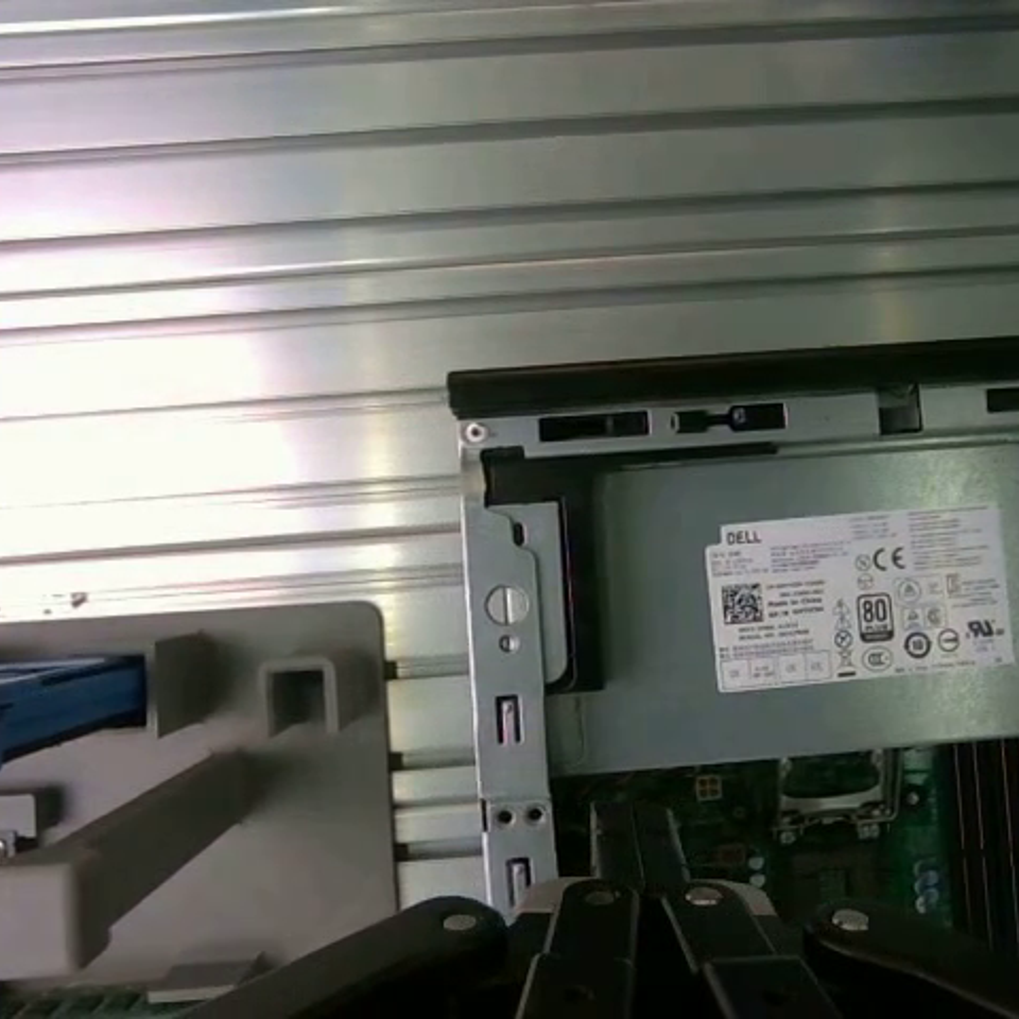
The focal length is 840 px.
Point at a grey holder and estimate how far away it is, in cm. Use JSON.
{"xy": [200, 731], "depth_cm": 35.9}
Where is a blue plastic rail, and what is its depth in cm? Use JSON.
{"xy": [18, 710], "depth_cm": 24.9}
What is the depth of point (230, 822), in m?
0.347
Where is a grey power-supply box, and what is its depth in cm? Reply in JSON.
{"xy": [833, 606], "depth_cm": 21.5}
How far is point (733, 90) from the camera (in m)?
0.384
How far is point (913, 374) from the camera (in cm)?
20.7
